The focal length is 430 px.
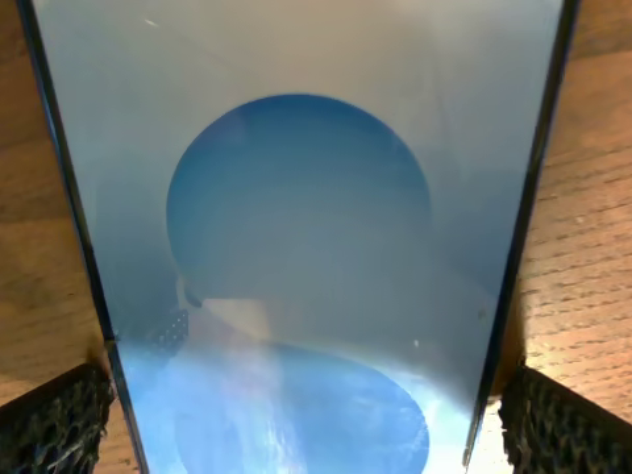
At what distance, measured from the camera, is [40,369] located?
3.65 inches

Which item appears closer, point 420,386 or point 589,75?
point 589,75

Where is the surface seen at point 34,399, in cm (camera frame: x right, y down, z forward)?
(-4.9, 2.8, 7.3)

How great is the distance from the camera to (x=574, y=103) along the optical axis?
71mm

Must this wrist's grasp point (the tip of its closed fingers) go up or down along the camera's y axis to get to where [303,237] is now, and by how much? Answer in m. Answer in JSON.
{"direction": "up", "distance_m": 0.034}

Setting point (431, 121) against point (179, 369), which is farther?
point (179, 369)

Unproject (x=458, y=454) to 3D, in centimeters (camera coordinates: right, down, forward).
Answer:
(3.5, 5.3, 10.4)

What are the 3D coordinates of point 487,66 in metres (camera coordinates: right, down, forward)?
(0.027, -0.027, 0.068)

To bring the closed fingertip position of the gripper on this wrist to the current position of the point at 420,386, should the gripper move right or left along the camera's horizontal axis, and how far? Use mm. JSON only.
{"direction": "right", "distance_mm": 26}

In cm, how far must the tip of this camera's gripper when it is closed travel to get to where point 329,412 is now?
0.8

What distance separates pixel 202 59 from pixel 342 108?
2.3 centimetres

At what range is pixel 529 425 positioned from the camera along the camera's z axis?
3.34 inches

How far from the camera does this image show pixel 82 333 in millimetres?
89

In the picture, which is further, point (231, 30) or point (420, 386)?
point (420, 386)

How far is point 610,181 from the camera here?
0.08m

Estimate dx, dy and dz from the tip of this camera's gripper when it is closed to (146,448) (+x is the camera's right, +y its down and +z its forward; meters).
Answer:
(-0.038, 0.017, 0.007)

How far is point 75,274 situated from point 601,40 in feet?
0.33

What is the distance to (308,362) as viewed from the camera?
0.09 m

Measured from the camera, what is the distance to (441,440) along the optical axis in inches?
4.02

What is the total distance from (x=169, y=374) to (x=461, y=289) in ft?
0.21

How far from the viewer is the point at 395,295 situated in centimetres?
8.5

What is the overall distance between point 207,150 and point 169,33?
0.02m

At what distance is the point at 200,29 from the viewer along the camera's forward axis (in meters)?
0.06

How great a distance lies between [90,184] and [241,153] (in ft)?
0.09

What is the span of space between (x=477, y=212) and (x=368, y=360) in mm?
38
